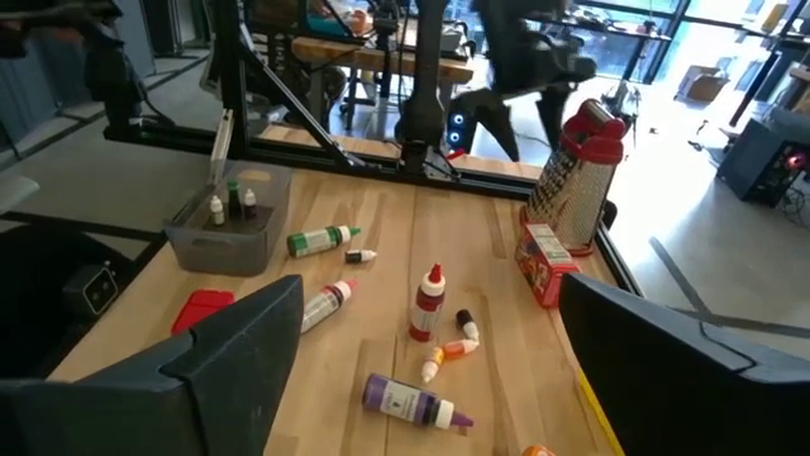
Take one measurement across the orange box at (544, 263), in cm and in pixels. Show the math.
Physical size ≈ 7.9 cm
Edge pixels: (524, 276), (566, 249)
Size in the image = √((566 - 524)² + (276 - 249)²) = 50 px
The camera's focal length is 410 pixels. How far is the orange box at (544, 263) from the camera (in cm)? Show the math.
Depth = focal length · physical size / size in the image = 410 · 7.9 / 50 = 64.8 cm
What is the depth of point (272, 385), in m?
0.086
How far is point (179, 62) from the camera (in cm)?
383.5
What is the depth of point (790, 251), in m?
2.452
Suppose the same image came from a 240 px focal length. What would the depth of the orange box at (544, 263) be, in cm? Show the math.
Depth = focal length · physical size / size in the image = 240 · 7.9 / 50 = 37.9 cm
